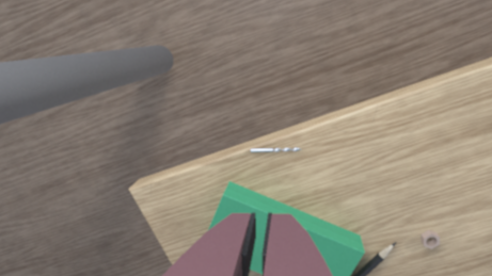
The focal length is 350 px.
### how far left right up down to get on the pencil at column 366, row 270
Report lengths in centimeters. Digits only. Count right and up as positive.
(9.2, -16.8)

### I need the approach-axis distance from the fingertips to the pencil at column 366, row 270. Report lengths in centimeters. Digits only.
21.0

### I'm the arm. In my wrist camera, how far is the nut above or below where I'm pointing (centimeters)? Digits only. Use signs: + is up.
-13.6

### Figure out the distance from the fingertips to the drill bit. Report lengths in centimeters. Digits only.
21.7

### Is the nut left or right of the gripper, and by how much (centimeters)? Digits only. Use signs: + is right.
15.9

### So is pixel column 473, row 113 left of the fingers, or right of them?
right

